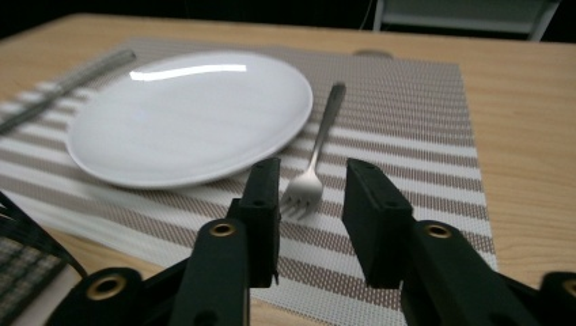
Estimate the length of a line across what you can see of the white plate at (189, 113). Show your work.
Actual size ≈ 19.3 cm
Opposite edges: (66, 148), (311, 91)
Size in pixels = √((311 − 66)² + (148 − 91)²) = 252 px
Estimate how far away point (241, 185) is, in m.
0.203
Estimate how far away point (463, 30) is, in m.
1.692
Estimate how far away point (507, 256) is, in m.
0.155
